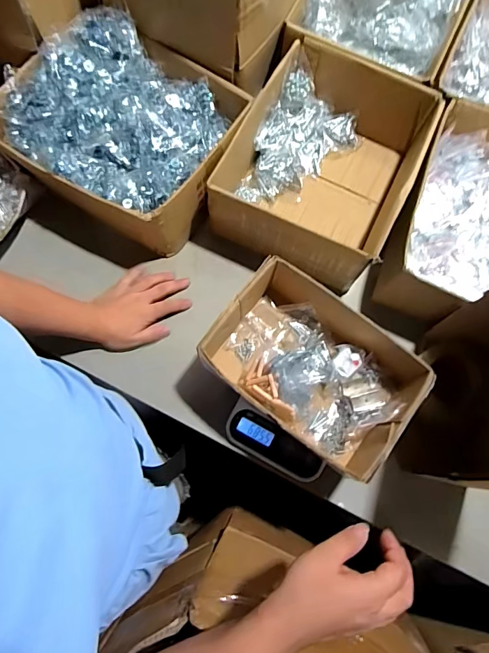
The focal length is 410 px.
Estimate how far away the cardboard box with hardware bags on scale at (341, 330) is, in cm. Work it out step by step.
Endpoints: (229, 303), (401, 434)
True size ≈ 28.4 cm
Apparent size = √((401 - 229)² + (434 - 303)²) = 216 px
Distance from the camera = focal length × true size / apparent size = 410 × 28.4 / 216 = 53.9 cm
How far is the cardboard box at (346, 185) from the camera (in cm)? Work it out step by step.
Endpoints: (364, 62), (269, 255)
True size ≈ 34.4 cm
Apparent size = √((364 - 269)² + (255 - 62)²) = 215 px
Distance from the camera = focal length × true size / apparent size = 410 × 34.4 / 215 = 65.6 cm
